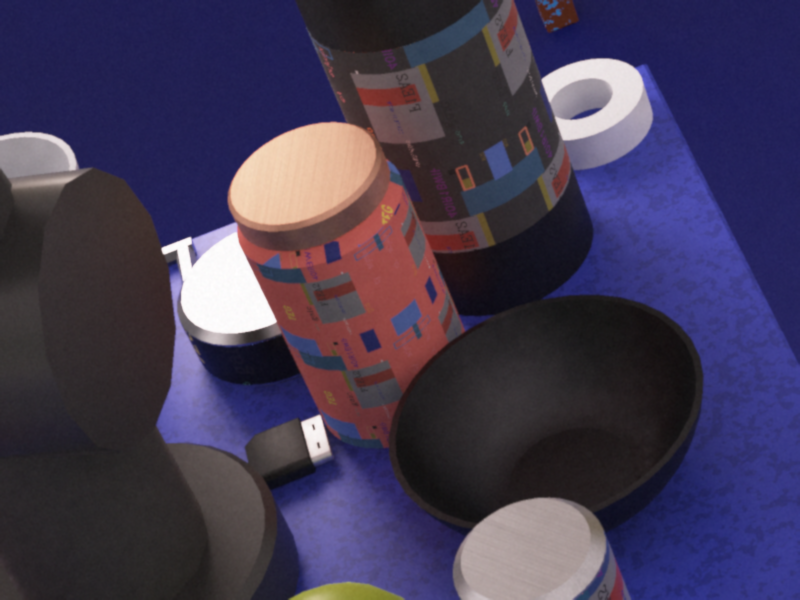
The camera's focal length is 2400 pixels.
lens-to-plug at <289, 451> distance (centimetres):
106.3
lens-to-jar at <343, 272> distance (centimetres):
98.6
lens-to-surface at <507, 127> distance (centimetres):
104.5
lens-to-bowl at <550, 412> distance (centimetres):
103.3
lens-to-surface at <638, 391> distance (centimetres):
101.5
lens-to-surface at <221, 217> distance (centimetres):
251.2
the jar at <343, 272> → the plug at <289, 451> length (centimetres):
11.3
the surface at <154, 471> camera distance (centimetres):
96.2
